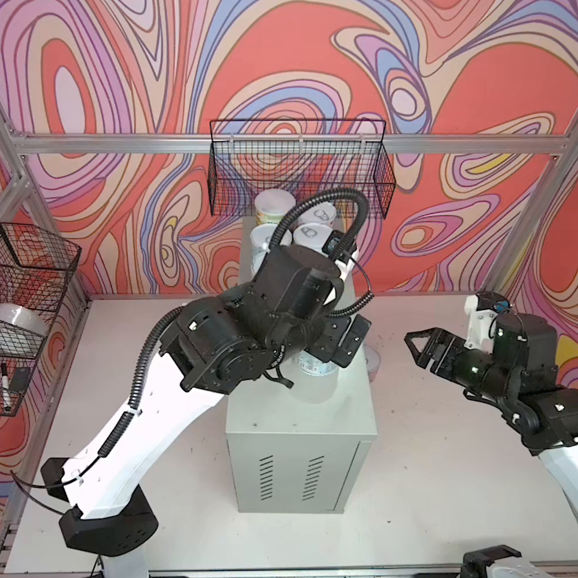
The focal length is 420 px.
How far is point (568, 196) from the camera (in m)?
0.964
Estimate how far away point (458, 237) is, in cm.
115.1
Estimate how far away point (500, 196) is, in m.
1.050
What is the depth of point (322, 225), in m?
0.780
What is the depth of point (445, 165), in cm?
99.8
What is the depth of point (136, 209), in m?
1.062
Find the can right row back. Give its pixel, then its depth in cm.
(373, 358), 102.5 cm
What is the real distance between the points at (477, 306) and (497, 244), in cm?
62.9
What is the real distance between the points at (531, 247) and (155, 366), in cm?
107.5
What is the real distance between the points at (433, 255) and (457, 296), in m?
0.175
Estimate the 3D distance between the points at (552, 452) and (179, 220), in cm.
92.8
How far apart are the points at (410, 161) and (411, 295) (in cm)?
42.1
